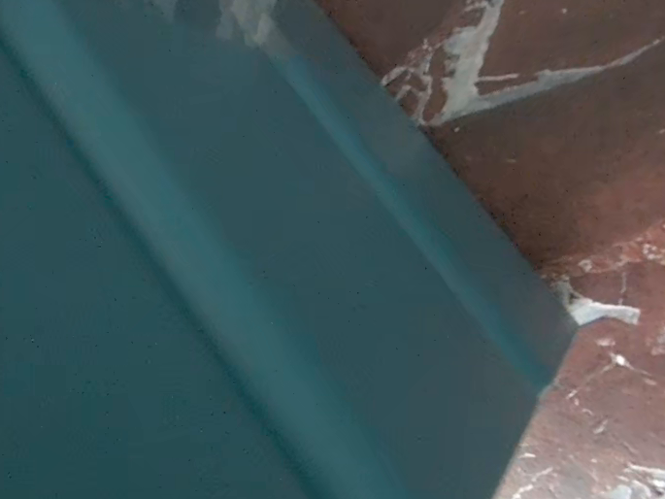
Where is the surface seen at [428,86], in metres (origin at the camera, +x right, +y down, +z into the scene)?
(0.027, -0.044, 0.214)

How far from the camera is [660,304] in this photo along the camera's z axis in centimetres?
19.2

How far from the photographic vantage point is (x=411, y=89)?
8.52 inches

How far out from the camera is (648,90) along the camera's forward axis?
0.626ft

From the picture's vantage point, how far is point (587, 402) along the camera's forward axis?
0.658ft

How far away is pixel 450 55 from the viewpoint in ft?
0.691

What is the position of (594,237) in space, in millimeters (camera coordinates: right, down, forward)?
(71, -1, 198)

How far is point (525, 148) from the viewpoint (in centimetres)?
20.4

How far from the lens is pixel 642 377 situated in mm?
195

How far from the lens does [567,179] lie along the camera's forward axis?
7.88 inches

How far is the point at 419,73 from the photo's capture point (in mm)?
215

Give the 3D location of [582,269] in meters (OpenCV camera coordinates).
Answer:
(0.069, 0.007, 0.199)
